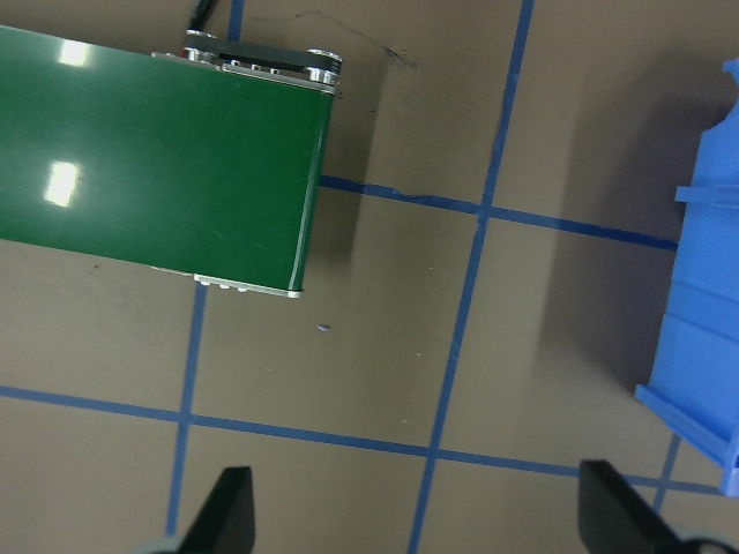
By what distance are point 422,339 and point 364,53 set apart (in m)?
0.256

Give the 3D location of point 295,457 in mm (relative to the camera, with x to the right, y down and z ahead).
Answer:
(-76, 173, 510)

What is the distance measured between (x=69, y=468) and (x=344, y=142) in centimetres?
39.6

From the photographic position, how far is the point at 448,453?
1.701 feet

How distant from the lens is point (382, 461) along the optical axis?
51.6cm

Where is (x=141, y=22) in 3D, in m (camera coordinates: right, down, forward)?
(-0.190, -0.207, 0.434)

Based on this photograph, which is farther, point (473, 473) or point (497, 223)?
point (473, 473)

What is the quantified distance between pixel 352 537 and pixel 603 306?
0.331 meters

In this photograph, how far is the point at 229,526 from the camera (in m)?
0.122

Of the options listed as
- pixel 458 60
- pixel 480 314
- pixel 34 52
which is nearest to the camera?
pixel 34 52

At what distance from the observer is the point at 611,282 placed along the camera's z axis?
1.630ft

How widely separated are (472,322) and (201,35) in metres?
0.329

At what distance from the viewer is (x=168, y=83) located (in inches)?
14.96

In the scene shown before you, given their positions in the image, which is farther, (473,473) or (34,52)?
(473,473)

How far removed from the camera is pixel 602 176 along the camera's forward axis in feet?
1.570

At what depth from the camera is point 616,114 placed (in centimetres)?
46.9

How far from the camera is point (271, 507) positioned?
1.701ft

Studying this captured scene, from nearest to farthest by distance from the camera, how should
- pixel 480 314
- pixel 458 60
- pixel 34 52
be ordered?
pixel 34 52 < pixel 458 60 < pixel 480 314

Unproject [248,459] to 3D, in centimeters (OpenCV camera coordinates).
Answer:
(-11.9, 17.5, 50.8)

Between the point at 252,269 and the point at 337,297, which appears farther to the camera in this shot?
the point at 337,297

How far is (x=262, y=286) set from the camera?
41.0cm

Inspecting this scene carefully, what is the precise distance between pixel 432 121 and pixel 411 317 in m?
0.175

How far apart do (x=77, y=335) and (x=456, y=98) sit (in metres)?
0.395
